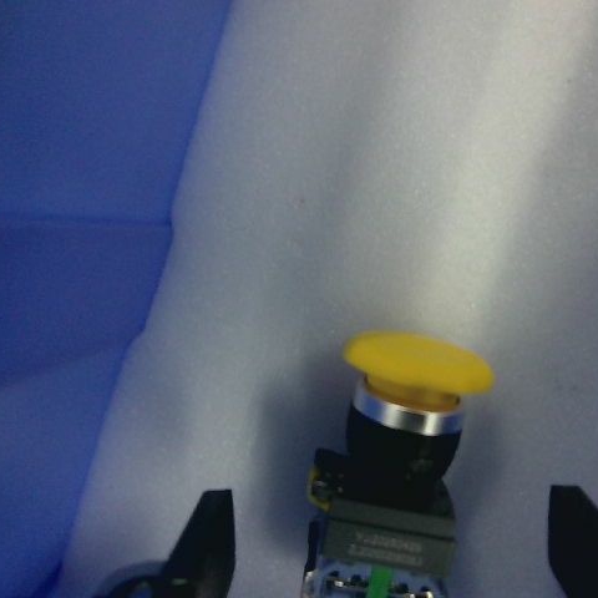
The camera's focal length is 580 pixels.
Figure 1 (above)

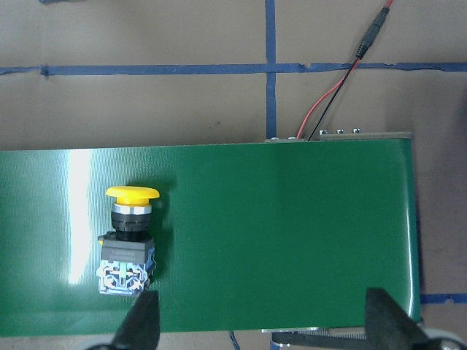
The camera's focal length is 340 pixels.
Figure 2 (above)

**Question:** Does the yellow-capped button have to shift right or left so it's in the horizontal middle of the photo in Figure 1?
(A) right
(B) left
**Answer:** B

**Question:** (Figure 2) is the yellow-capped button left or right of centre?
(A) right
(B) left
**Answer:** B

